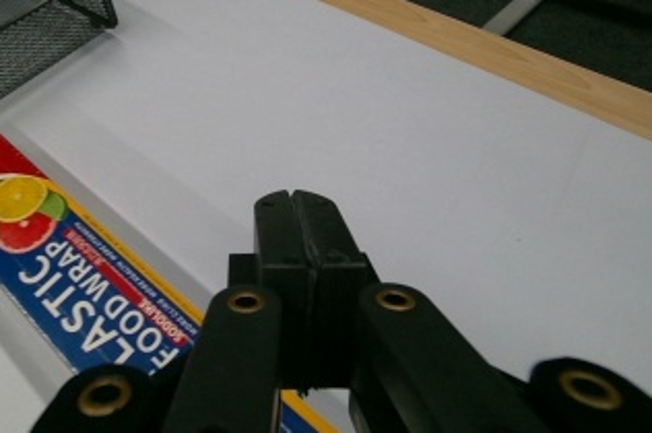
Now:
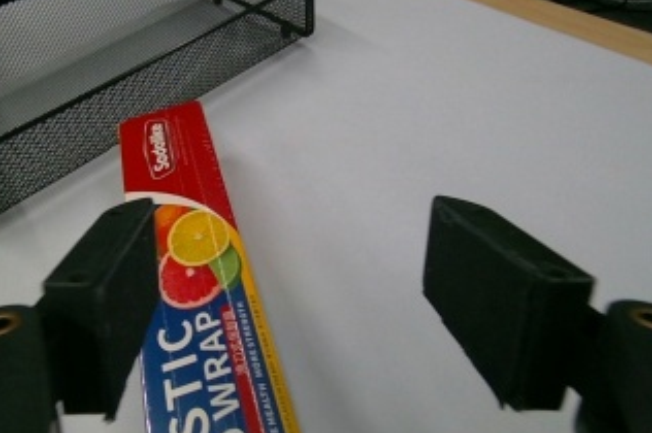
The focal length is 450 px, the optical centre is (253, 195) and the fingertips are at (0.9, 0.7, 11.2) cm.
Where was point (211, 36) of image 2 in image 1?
[9, 30]
